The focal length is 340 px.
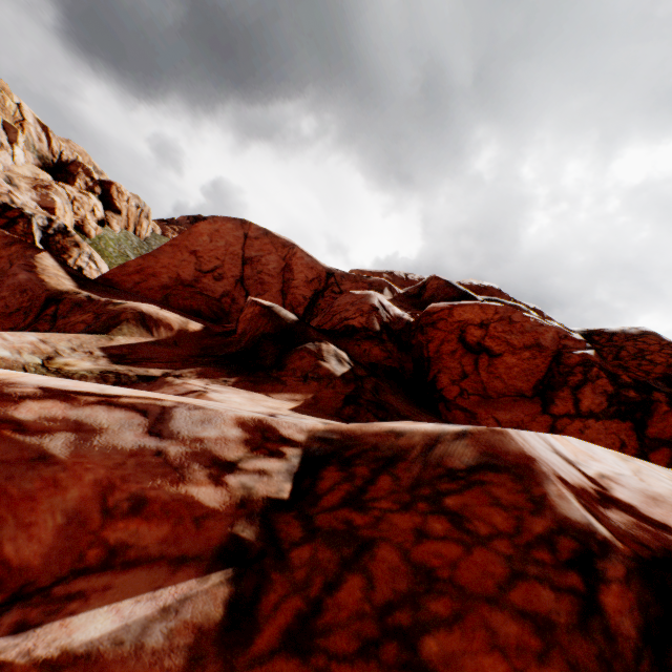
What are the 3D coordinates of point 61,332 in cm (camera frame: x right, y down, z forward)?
(-1041, -14, 1273)

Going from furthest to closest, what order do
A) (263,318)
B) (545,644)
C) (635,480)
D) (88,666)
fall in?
(263,318)
(635,480)
(545,644)
(88,666)

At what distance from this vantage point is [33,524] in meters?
3.21

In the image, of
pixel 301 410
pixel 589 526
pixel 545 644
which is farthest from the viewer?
pixel 301 410

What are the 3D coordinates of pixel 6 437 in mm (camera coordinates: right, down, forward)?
(-3368, 1037, 3438)

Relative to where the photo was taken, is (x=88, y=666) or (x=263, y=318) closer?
(x=88, y=666)

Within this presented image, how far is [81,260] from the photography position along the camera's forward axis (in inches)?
947

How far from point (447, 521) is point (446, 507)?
166 millimetres

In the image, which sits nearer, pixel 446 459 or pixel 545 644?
pixel 545 644

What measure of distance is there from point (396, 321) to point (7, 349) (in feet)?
50.3

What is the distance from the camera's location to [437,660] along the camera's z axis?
2.46 meters

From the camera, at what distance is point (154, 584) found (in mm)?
2949

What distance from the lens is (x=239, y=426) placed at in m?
4.75

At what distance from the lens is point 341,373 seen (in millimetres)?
11719

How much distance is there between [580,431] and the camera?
454 inches

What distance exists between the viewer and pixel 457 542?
312 centimetres

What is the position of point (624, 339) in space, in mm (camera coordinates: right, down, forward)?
(12217, 156, 14242)

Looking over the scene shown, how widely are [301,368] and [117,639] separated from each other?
377 inches

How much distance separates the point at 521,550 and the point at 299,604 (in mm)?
2024

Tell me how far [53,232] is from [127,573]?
1135 inches

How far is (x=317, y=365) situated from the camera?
11914mm

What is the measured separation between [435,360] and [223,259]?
18922 millimetres

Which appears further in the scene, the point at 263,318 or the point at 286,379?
the point at 263,318
